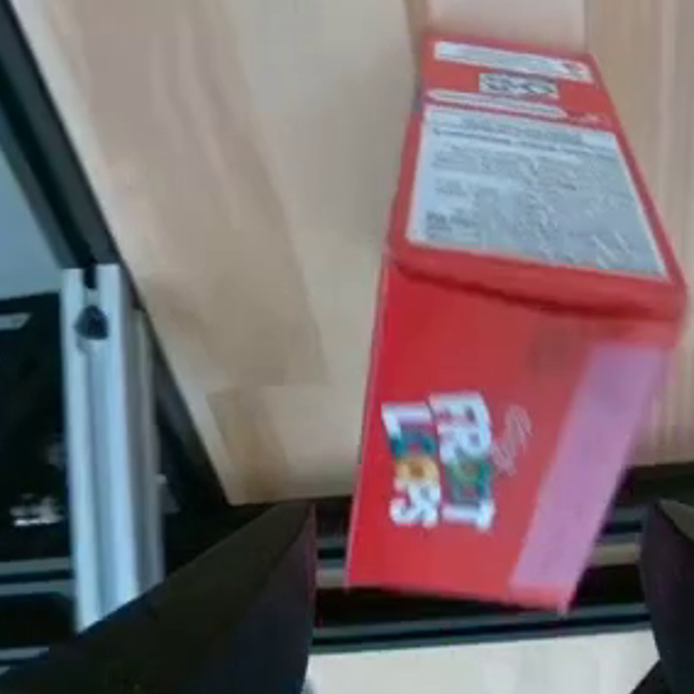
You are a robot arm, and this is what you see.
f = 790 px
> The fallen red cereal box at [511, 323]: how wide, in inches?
1.7
